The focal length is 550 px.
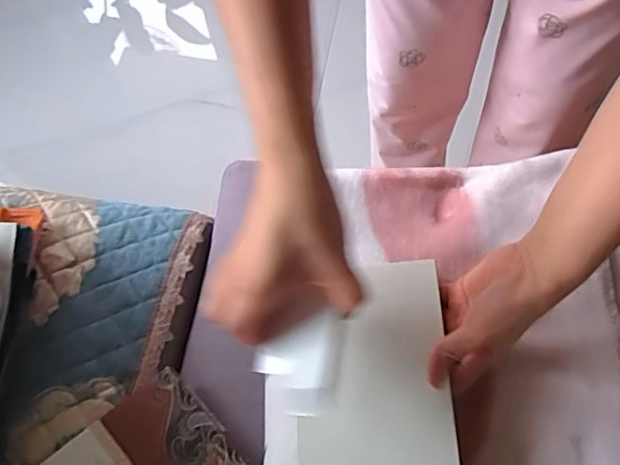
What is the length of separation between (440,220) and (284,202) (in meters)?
0.213

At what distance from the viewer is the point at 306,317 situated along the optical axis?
34.9 centimetres

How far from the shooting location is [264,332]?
35.7 cm

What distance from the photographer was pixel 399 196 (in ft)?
1.638

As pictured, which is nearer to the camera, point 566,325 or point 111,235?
point 566,325

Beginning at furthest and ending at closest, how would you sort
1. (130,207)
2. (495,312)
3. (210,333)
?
(130,207)
(210,333)
(495,312)

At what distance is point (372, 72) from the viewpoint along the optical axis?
2.238 ft

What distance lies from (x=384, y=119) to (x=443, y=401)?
432 mm

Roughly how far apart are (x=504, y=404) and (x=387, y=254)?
159 mm

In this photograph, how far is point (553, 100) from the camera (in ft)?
1.872

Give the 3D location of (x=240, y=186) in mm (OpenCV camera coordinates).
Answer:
(-77, -50, 639)

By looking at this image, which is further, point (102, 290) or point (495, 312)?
point (102, 290)

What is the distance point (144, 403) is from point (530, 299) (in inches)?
13.40

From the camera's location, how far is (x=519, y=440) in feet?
1.344

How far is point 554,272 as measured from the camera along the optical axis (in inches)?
14.06

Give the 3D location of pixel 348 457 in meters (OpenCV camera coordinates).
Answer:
(0.028, 0.165, 0.389)

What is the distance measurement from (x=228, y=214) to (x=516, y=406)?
0.374 metres

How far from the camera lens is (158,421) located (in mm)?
482

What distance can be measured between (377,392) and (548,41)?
37.6 centimetres

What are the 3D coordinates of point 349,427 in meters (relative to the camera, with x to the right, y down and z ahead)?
(0.030, 0.146, 0.398)

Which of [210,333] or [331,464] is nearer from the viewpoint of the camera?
[331,464]

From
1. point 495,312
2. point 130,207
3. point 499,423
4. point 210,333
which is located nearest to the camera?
point 495,312

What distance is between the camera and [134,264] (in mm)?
589
